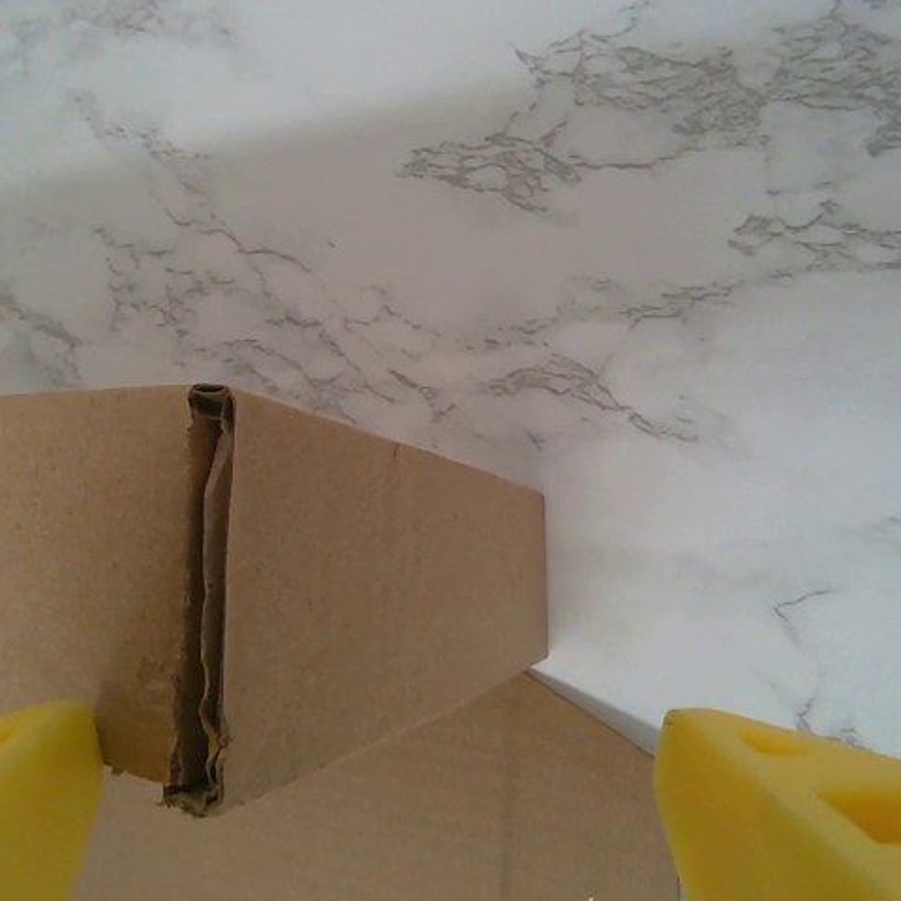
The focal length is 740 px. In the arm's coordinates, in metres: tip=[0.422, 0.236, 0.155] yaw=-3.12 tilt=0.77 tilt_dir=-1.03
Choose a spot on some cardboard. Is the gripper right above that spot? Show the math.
Cardboard: at (271, 586)
Going straight down, the gripper lands at: (588, 673)
Offset right in the image ~ -0.013 m
Offset up in the image ~ 0.019 m
Image right, in the arm's axes = (cos(yaw), sin(yaw)) = (cos(-3.12), sin(-3.12)) = (-1.000, -0.022)
Image up, in the arm's axes = (-sin(yaw), cos(yaw)) = (0.022, -1.000)
Move = offset right * image right + offset up * image up = -0.013 * (-1.000, -0.022) + 0.019 * (0.022, -1.000) = (0.013, -0.019) m
Goal = tip + move = (0.422, 0.236) + (0.013, -0.019) = (0.435, 0.217) m
Distance to move = sqrt(0.013**2 + (-0.019)**2) = 0.023 m
Lined up (within 0.02 m)? 0.023 >= 0.02, so no
